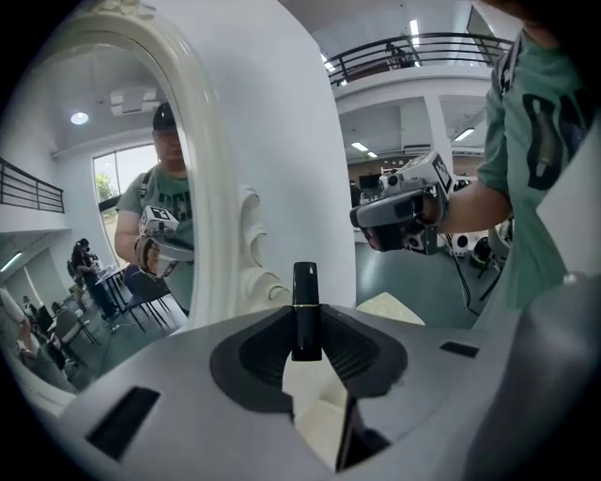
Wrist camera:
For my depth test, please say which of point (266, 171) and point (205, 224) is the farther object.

point (266, 171)

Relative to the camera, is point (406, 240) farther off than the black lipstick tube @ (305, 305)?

yes

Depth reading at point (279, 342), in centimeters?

about 8.5 cm

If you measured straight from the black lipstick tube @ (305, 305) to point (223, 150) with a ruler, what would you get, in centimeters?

about 20.9 cm

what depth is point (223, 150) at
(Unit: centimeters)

about 15.8 cm

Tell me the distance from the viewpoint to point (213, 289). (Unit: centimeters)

about 15.4 cm

